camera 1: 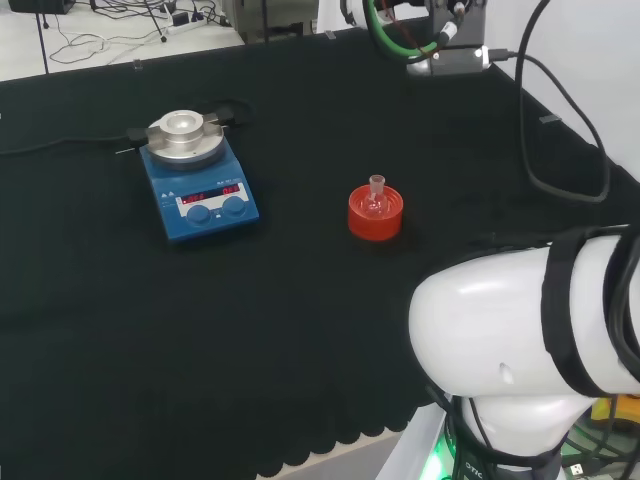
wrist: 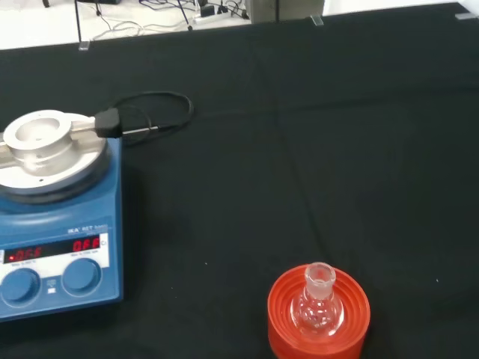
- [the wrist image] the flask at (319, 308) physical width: 5 cm.
